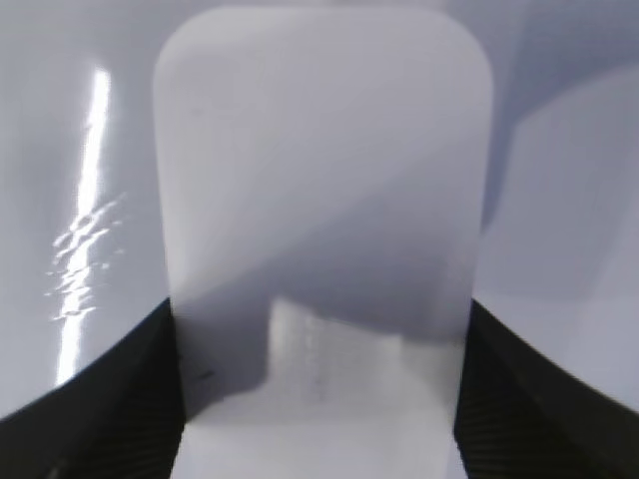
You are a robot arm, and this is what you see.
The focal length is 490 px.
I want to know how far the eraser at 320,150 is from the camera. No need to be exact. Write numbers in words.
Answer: Nine centimetres.
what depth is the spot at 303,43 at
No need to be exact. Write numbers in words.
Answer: Nine centimetres.
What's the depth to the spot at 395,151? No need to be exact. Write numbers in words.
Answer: Nine centimetres.
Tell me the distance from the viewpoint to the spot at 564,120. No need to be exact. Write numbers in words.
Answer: Seventeen centimetres.
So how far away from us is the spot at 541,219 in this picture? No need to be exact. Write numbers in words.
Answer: Eighteen centimetres.
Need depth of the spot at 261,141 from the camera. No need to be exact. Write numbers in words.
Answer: Nine centimetres.
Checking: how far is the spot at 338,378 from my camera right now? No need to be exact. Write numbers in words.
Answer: Eleven centimetres.
